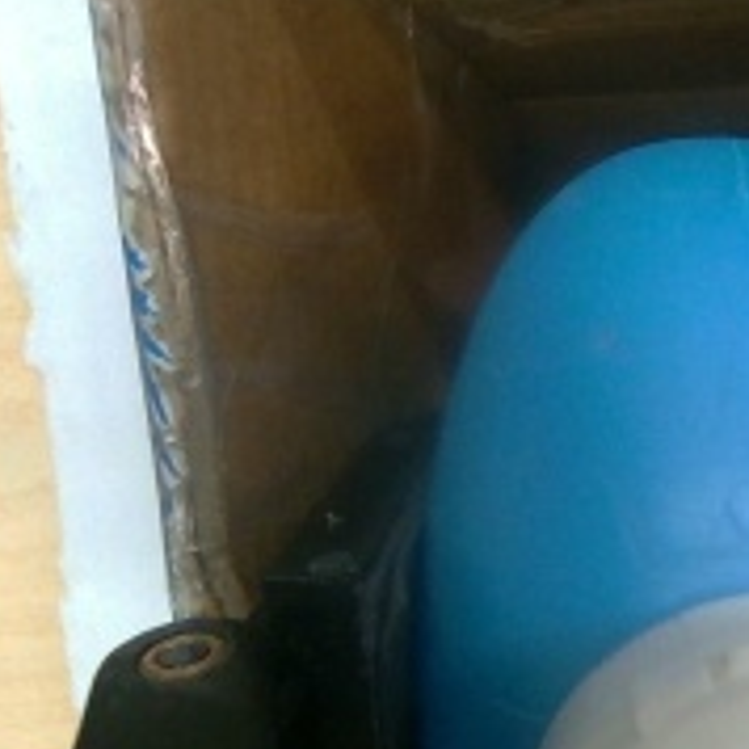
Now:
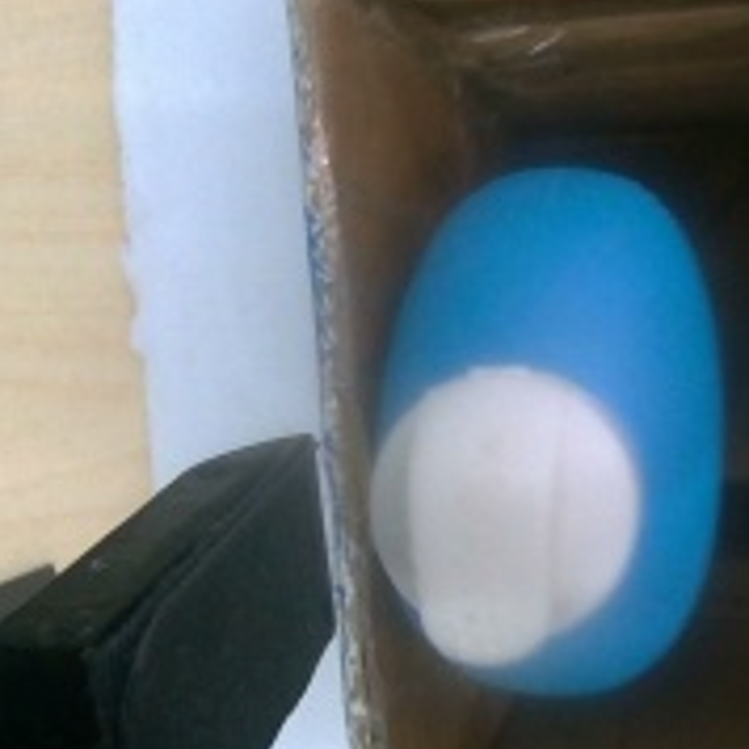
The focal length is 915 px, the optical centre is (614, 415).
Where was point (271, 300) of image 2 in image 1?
hidden
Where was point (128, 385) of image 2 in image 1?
[33, 403]
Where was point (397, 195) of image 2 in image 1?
[308, 199]
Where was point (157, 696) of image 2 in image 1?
on the gripper
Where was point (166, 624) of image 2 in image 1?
on the gripper
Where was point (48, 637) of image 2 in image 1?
on the gripper
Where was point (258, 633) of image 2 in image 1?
on the gripper
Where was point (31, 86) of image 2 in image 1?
out of view
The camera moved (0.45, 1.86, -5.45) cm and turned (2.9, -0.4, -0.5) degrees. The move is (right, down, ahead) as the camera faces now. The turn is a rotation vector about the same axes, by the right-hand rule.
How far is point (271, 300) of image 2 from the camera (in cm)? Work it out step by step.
Same point in image 1: hidden, so can't triangulate
Estimated depth: about 30.0 cm
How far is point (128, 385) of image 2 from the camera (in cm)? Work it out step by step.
Same point in image 1: (33, 403)
Lens distortion: small
Without the rotation = (33, 403) rotated by (-2.9, 0.4, 0.5) degrees = (42, 444)
Disparity in x = 42 - 128 = -86 px
Pixels from centre = 42 - 614 = -572 px
Depth = (focal length * move right - pixels from centre * move ahead) / disparity = (915 * 0.45 - (-572) * (-5.45)) / (-86) = (411.75 - 3117.4) / (-86) = -2705.65 / (-86) = 31.5 cm
